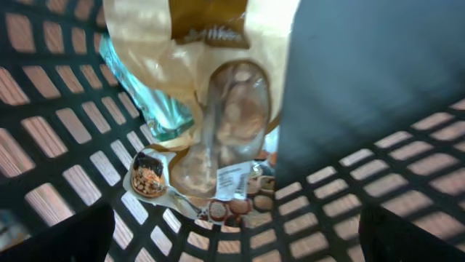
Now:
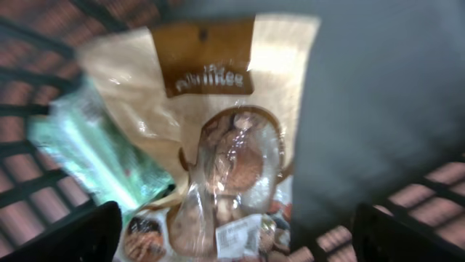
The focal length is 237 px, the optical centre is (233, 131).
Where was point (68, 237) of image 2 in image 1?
on the gripper
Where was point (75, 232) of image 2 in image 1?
on the gripper
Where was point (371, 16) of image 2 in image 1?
out of view
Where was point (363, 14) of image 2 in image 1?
out of view
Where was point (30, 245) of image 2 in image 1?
on the gripper
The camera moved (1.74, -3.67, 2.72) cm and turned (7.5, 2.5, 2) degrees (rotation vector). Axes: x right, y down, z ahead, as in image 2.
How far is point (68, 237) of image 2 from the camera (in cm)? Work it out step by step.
Match in image 1: it moves with the camera, so can't triangulate
Depth ~ 6.6 cm
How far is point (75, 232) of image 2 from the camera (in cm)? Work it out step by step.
Match in image 1: it moves with the camera, so can't triangulate
Depth ~ 6.9 cm
